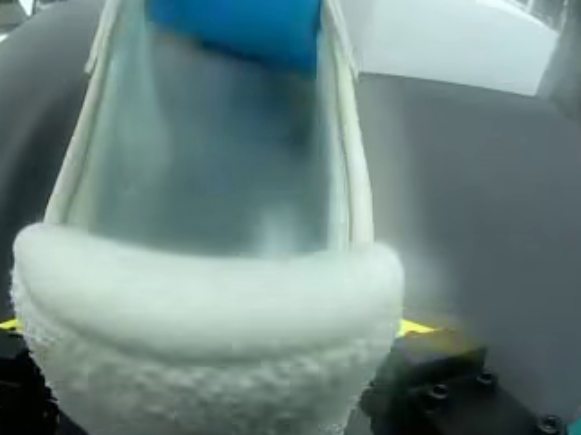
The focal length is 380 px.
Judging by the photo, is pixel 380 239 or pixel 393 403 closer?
pixel 393 403

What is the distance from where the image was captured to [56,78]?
0.849 feet

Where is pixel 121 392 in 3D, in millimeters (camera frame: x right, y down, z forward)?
(-23, 27, 48)

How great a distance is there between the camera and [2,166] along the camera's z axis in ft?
0.586

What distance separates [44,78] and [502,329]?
370 millimetres

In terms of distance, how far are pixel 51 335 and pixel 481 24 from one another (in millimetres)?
431

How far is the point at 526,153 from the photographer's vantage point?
0.300 metres

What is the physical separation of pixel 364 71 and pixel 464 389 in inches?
12.96

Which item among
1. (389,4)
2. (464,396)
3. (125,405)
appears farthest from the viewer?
(389,4)

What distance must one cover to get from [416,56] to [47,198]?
0.348 meters

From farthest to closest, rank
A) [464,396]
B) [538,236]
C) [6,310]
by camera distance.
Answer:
[538,236] → [6,310] → [464,396]

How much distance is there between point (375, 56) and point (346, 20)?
0.059 m

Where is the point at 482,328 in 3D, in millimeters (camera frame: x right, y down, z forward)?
(97, 56, 166)

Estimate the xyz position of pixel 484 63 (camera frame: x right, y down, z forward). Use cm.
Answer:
(23.1, -16.4, 37.1)

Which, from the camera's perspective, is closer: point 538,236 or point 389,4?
point 538,236

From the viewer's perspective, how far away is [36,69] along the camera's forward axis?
0.869ft

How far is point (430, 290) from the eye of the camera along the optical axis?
178 millimetres

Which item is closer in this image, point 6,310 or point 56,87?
point 6,310

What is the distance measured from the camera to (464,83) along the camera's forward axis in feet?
1.265

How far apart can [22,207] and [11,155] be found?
53mm

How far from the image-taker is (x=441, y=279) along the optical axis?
184mm

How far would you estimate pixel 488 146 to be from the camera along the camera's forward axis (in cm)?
29.1

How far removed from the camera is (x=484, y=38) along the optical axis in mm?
344
